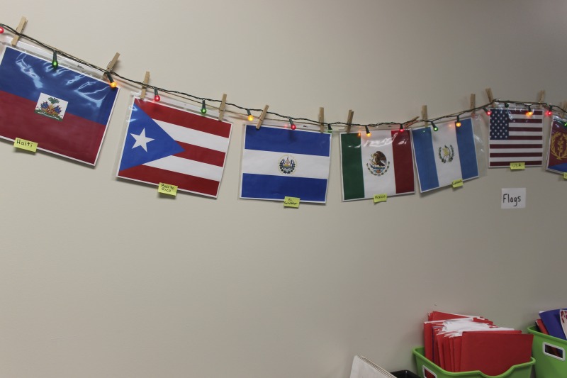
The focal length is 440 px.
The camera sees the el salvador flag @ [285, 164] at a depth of 1.29 m.
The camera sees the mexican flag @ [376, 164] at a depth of 1.40 m.
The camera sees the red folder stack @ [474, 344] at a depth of 1.33 m.
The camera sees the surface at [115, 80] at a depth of 1.14 m.
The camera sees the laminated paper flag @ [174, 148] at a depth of 1.18 m.
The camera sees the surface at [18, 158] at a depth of 1.05 m.
